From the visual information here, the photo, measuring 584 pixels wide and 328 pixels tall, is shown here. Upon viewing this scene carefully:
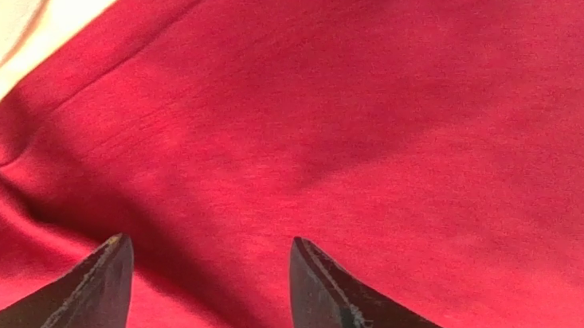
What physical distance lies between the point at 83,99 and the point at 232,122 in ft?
0.149

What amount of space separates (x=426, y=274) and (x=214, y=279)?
7.7 centimetres

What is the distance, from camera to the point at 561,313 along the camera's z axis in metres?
0.205

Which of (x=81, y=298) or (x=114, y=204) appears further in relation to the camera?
(x=114, y=204)

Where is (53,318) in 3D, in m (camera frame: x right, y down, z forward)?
(-0.040, 0.026, 0.081)

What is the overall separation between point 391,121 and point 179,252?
88 mm

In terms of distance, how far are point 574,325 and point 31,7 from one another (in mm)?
216

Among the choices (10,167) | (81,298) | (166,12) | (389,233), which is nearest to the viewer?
(81,298)

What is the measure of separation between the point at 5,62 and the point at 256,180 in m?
0.084

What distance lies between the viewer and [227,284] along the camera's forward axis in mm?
196

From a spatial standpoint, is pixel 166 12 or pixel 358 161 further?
pixel 358 161

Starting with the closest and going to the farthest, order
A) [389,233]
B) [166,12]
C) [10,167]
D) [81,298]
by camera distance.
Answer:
[81,298] → [166,12] → [10,167] → [389,233]

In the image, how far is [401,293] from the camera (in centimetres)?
19.9

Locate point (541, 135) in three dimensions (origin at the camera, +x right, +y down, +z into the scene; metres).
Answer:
(0.071, -0.008, 0.162)

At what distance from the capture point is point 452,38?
0.144 meters

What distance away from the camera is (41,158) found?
15.9cm

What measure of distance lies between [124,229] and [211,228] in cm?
3.2

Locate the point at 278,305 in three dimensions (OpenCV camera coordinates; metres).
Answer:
(-0.006, 0.056, 0.203)

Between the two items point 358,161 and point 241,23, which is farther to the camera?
point 358,161

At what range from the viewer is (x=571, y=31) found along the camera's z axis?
14.4 cm

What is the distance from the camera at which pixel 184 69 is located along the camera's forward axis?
0.474 ft

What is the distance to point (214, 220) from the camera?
0.178 metres

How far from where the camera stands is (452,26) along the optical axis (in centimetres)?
14.2
